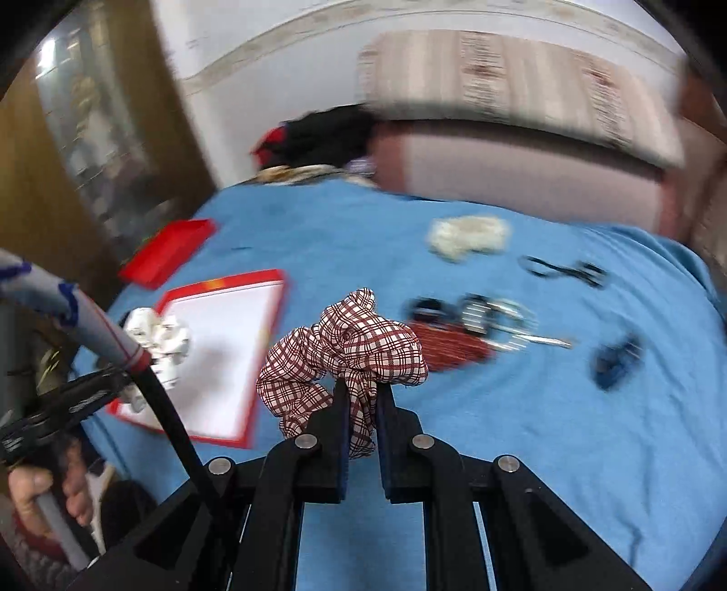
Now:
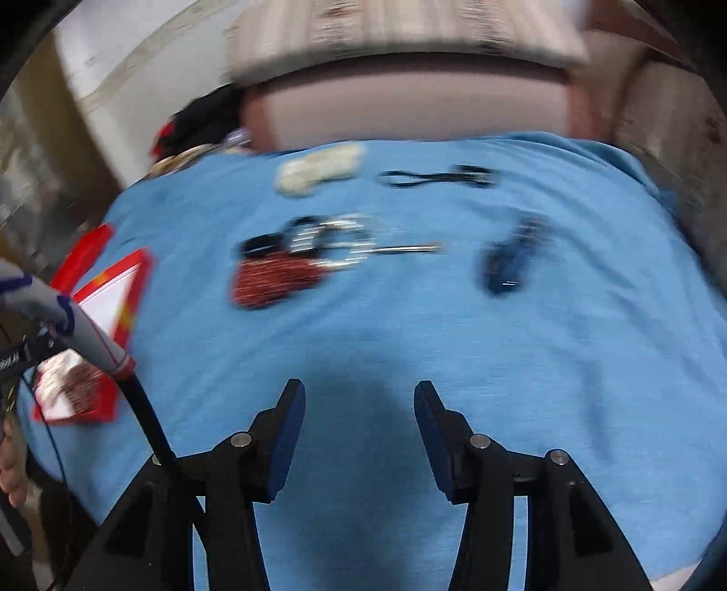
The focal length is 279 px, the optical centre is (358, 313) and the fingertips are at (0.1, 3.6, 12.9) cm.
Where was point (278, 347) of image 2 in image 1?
[457, 411]
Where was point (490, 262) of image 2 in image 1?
[601, 363]
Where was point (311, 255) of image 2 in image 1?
[483, 334]
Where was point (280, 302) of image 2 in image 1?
[453, 369]
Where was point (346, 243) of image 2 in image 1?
[509, 328]
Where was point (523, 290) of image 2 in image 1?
[619, 387]
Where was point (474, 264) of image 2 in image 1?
[590, 360]
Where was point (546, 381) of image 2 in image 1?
[624, 456]
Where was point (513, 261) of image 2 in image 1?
[616, 364]
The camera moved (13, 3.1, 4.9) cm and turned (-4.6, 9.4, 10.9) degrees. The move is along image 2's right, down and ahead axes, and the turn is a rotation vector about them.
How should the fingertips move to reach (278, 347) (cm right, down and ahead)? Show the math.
Same point in image 1: (457, 411)
Lens distortion: too large to triangulate
Depth ≈ 21.7 cm
Right of the camera ≈ -6.5 cm
Down from the camera ≈ 2.7 cm
Offset = (right, down, depth) - fingertips = (-6.5, 2.7, 21.7) - (0.1, 3.6, 12.9) = (-6.6, -0.9, 8.8) cm
Between the fingers? no
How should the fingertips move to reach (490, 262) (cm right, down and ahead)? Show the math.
Same point in image 1: (601, 363)
Lens distortion: too large to triangulate
Depth ≈ 22.5 cm
Right of the camera ≈ 11.6 cm
Down from the camera ≈ -4.5 cm
Offset = (right, down, depth) - fingertips = (11.6, -4.5, 22.5) - (0.1, 3.6, 12.9) = (11.5, -8.1, 9.6) cm
Between the fingers? no
